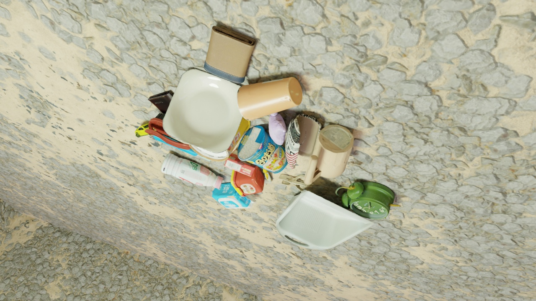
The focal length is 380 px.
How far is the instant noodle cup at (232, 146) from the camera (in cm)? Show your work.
Opposite edges: (193, 150), (250, 121)
Real size across the line of sight ≈ 15.6 cm
Size in the image = sqrt((250 - 193)^2 + (150 - 121)^2) = 64 px
Depth = focal length * real size / size in the image = 380 * 15.6 / 64 = 92.6 cm
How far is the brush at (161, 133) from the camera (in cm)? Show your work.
Opposite edges: (148, 126), (190, 147)
Real size across the line of sight ≈ 12.5 cm
Size in the image = sqrt((190 - 148)^2 + (147 - 126)^2) = 47 px
Depth = focal length * real size / size in the image = 380 * 12.5 / 47 = 101.1 cm
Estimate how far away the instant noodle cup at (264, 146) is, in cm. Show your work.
Opposite edges: (239, 144), (287, 163)
Real size across the line of sight ≈ 13.2 cm
Size in the image = sqrt((287 - 239)^2 + (163 - 144)^2) = 52 px
Depth = focal length * real size / size in the image = 380 * 13.2 / 52 = 96.5 cm
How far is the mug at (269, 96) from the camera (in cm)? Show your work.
Opposite edges: (237, 104), (302, 92)
Real size across the line of sight ≈ 13.7 cm
Size in the image = sqrt((302 - 237)^2 + (104 - 92)^2) = 66 px
Depth = focal length * real size / size in the image = 380 * 13.7 / 66 = 78.9 cm
